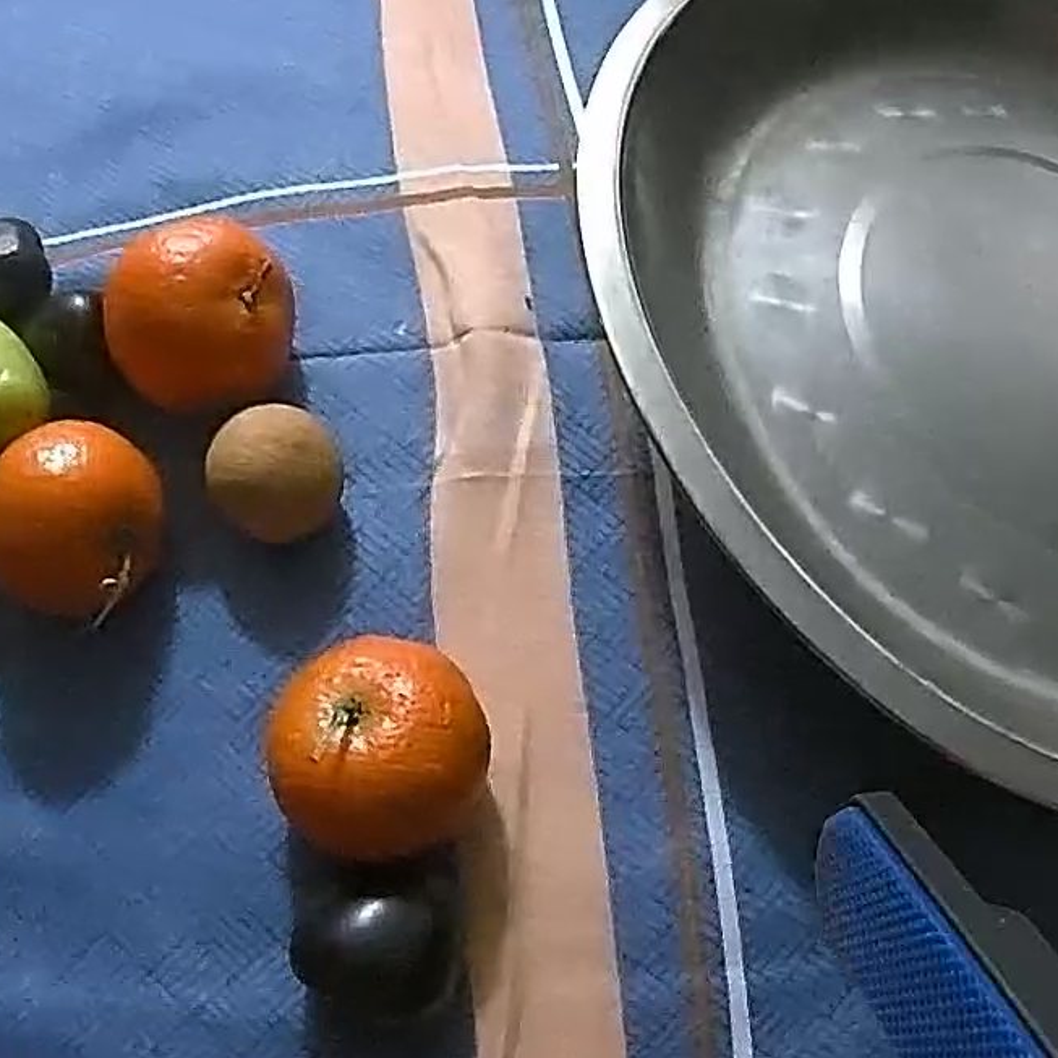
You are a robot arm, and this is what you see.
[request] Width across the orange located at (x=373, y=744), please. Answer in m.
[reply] 0.035 meters.
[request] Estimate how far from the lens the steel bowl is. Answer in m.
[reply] 0.195 meters.
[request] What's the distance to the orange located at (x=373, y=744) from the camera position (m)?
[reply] 0.148 meters.
